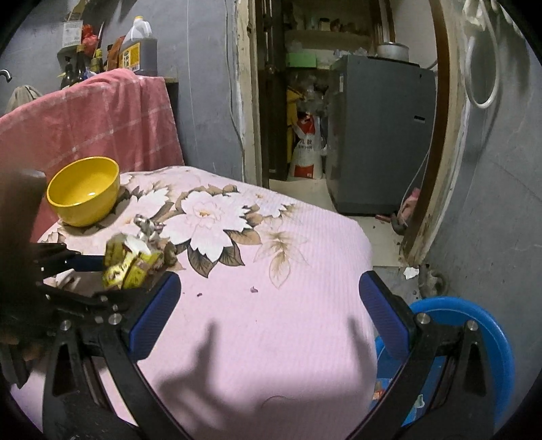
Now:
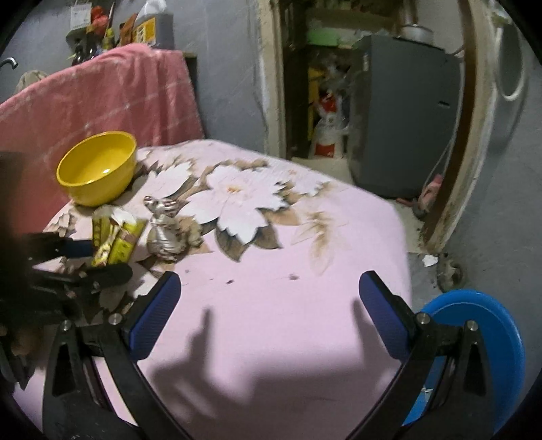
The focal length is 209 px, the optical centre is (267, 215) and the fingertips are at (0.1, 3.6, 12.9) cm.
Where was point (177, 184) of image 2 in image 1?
[156, 208]
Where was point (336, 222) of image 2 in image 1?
[296, 241]
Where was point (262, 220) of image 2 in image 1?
[228, 241]
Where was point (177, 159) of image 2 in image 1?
[156, 185]
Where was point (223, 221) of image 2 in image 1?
[194, 242]
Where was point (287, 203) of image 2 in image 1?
[251, 225]
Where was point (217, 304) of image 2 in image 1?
[189, 313]
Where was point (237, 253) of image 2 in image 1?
[206, 270]
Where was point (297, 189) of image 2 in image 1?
[262, 212]
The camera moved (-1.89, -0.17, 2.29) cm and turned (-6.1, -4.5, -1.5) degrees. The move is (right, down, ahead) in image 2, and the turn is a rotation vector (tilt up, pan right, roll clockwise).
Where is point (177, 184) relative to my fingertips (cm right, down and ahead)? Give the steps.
Match in image 1: (156, 208)
Lens distortion: too large to triangulate
Depth ~ 24.0 cm
Right of the camera ~ -11.1 cm
Down from the camera ~ -3.8 cm
From the fingertips = (right, down, depth) - fingertips = (-11.1, -3.8, 24.0) - (0.1, 3.6, 12.9) = (-11.2, -7.4, 11.1) cm
Would closing now pinch that exact spot? no
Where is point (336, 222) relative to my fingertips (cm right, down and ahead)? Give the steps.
Match in image 1: (296, 241)
Lens distortion: too large to triangulate
Depth ~ 19.0 cm
Right of the camera ~ 6.6 cm
Down from the camera ~ 0.7 cm
From the fingertips = (right, down, depth) - fingertips = (6.6, 0.7, 19.0) - (0.1, 3.6, 12.9) = (6.5, -2.9, 6.1) cm
Would closing now pinch that exact spot? no
